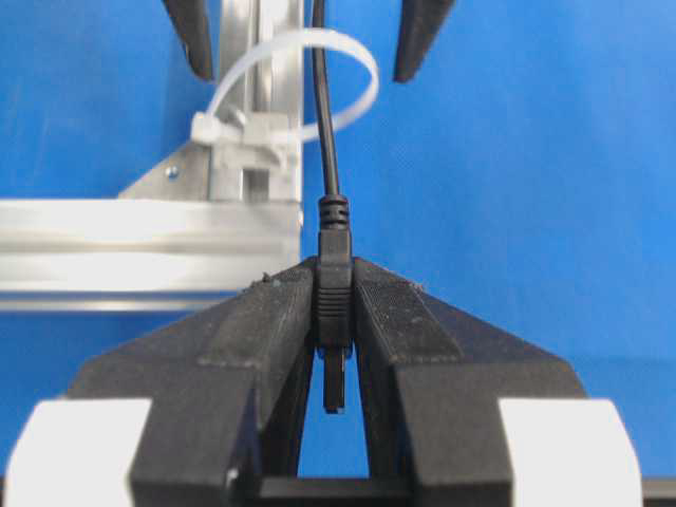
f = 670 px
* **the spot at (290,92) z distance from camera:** 0.22 m.
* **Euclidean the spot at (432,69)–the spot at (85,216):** 0.14 m.
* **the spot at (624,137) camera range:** 0.26 m.
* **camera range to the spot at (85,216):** 0.20 m.
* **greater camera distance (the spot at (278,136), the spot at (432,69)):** The spot at (432,69).
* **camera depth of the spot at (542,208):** 0.24 m.
